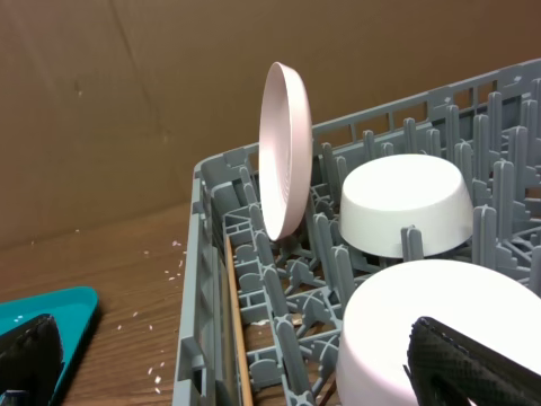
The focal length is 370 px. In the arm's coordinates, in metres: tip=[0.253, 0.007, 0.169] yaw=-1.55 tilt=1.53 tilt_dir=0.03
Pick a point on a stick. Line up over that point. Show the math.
Stick: pixel (232, 291)
Spot straight below the gripper: below the image
Gap right in the image: about -0.049 m
Gap up in the image: about 0.213 m
Image right, in the arm's axes = (cos(yaw), sin(yaw)) = (cos(-1.55), sin(-1.55)) = (0.021, -1.000)
Image up, in the arm's axes = (-sin(yaw), cos(yaw)) = (1.000, 0.021)
Move = gap right * image right + gap up * image up = -0.049 * (0.021, -1.000) + 0.213 * (1.000, 0.021) = (0.212, 0.053) m
Target = tip + move = (0.253, 0.007) + (0.212, 0.053) = (0.465, 0.060) m
Length of the move = sqrt(0.212^2 + 0.053^2) = 0.219 m
Lined up before moving (within 0.02 m)? 0.219 >= 0.02, so no
